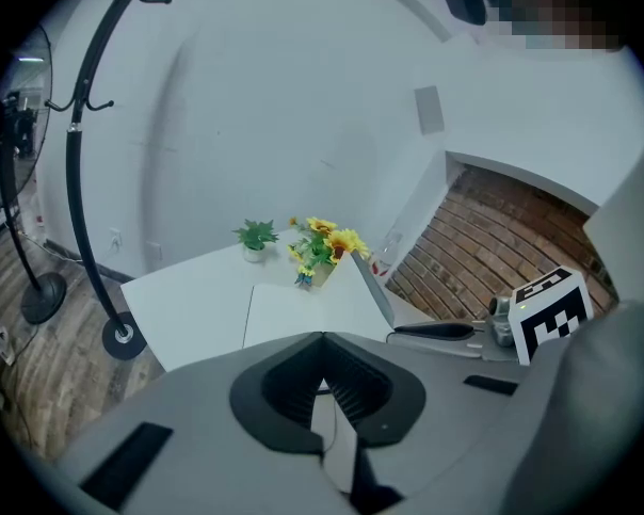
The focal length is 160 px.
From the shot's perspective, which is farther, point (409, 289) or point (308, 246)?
point (409, 289)

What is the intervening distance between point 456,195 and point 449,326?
0.821 metres

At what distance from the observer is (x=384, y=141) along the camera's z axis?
638mm

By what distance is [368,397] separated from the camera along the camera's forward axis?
64 millimetres

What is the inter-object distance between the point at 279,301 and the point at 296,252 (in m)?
0.121

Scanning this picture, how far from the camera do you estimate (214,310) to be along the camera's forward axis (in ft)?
0.816

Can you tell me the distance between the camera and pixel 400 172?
28.95 inches

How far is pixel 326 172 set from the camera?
2.207ft

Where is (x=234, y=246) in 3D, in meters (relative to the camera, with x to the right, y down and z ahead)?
(-0.243, -0.029, 0.415)

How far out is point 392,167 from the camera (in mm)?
718

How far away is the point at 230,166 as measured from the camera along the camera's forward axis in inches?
22.22

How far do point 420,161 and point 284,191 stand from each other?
673 mm

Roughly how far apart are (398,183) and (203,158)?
3.008ft

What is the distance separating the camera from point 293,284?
1.308 ft

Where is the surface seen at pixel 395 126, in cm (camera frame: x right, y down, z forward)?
(35.0, -63.6, 60.3)

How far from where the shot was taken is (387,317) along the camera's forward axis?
0.626 feet

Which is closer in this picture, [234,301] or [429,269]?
[234,301]

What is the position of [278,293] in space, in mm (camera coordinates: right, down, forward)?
(-96, 81, 347)

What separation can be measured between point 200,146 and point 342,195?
664 mm

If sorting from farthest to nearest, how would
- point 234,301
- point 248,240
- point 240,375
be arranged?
point 248,240 → point 234,301 → point 240,375

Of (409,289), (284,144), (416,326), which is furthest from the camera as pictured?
(409,289)

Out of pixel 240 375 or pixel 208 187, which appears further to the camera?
pixel 208 187

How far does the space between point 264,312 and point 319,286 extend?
0.563 feet
